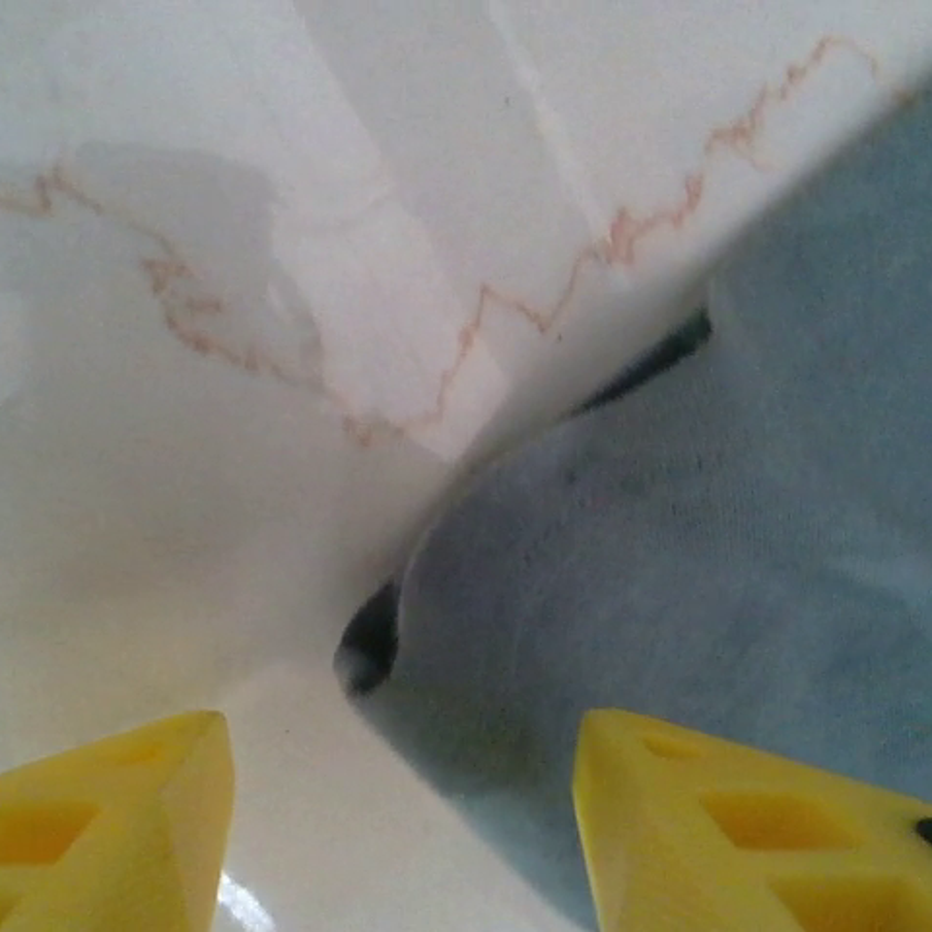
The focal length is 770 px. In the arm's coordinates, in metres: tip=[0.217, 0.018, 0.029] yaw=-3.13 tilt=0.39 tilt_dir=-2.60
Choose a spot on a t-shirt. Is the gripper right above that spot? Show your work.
T-shirt: pixel (740, 544)
Going straight down, the gripper lands at: (368, 689)
Gap right in the picture: about 0.060 m
Gap up in the picture: about 0.014 m
Picture right, in the arm's axes = (cos(yaw), sin(yaw)) = (cos(-3.13), sin(-3.13)) = (-1.000, -0.012)
Picture up, in the arm's axes = (-sin(yaw), cos(yaw)) = (0.012, -1.000)
Move = gap right * picture right + gap up * picture up = 0.060 * (-1.000, -0.012) + 0.014 * (0.012, -1.000) = (-0.060, -0.015) m
Target = tip + move = (0.217, 0.018) + (-0.060, -0.015) = (0.157, 0.003) m
Length of the move = sqrt((-0.060)^2 + (-0.015)^2) = 0.062 m
Lined up (within 0.02 m)? 0.062 >= 0.02, so no
